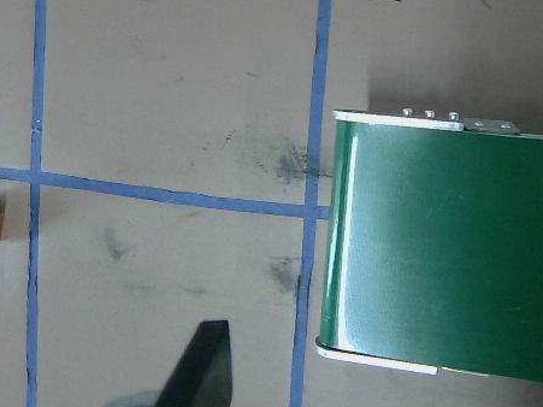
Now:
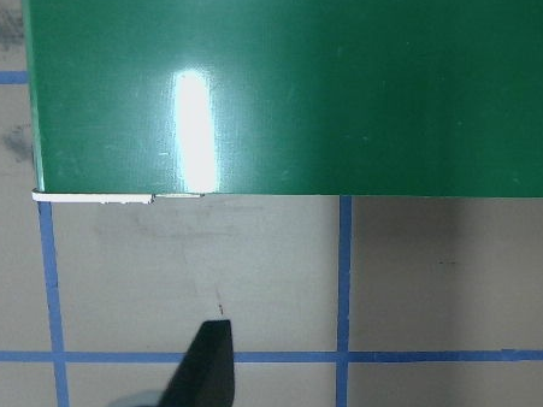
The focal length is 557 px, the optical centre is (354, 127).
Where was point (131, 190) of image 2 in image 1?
[421, 361]
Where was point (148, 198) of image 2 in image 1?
[434, 370]
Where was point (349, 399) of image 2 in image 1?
out of view
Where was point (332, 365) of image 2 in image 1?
out of view
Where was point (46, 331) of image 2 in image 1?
out of view
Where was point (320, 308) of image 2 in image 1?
out of view
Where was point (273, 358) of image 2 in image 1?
out of view
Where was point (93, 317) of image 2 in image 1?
out of view
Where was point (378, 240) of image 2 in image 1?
out of view
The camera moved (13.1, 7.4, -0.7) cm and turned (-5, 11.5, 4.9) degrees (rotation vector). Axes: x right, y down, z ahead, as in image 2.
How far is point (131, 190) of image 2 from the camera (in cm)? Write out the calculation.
Match in image 1: (421, 361)
Lens distortion: small
Without the rotation = (421, 361) rotated by (5, -11.5, -4.9) degrees = (325, 303)
Shift in x = 325 - 131 = 194 px
Pixels from centre = 325 - 354 = -29 px
Depth = (focal length * move right - pixels from centre * move ahead) / shift = (557 * 13.1 - (-29) * (-0.7)) / 194 = (7296.7 - 20.3) / 194 = 7276.4 / 194 = 37.5 cm
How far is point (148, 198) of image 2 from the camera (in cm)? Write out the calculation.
Match in image 1: (434, 370)
Lens distortion: small
Without the rotation = (434, 370) rotated by (5, -11.5, -4.9) degrees = (338, 309)
Shift in x = 338 - 148 = 190 px
Pixels from centre = 338 - 354 = -16 px
Depth = (focal length * move right - pixels from centre * move ahead) / shift = (557 * 13.1 - (-16) * (-0.7)) / 190 = (7296.7 - 11.2) / 190 = 7285.5 / 190 = 38.3 cm
